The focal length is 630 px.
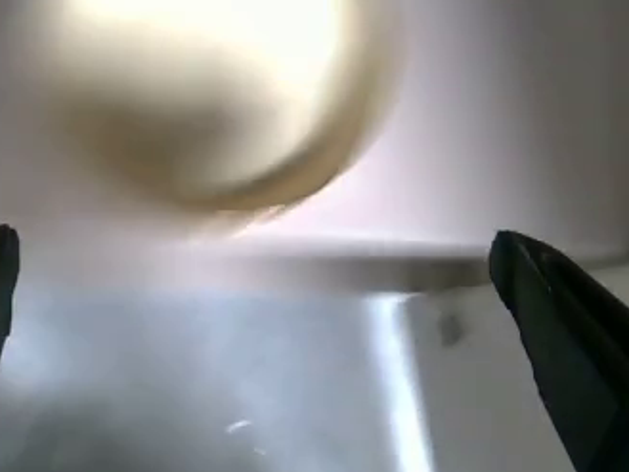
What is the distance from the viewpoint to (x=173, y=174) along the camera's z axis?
285mm

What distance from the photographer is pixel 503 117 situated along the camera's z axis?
0.988 feet

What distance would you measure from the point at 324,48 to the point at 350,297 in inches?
4.58

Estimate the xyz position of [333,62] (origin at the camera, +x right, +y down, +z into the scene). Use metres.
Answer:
(0.007, -0.081, 0.298)

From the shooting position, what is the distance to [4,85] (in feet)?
0.906

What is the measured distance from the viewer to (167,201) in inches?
11.12

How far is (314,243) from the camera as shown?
285 mm

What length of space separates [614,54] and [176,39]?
200 millimetres

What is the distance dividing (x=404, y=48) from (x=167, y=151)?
12.0 cm

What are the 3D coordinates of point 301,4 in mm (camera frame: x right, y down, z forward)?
(-8, -109, 300)

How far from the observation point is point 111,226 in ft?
0.901

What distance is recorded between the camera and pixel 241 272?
0.283 m

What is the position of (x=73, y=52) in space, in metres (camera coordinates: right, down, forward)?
(-0.114, -0.087, 0.283)

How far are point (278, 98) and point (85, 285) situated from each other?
12.4 cm

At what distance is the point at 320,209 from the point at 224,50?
8.7 centimetres

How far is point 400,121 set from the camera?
0.297m

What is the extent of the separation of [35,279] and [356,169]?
0.508ft

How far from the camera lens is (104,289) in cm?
27.1
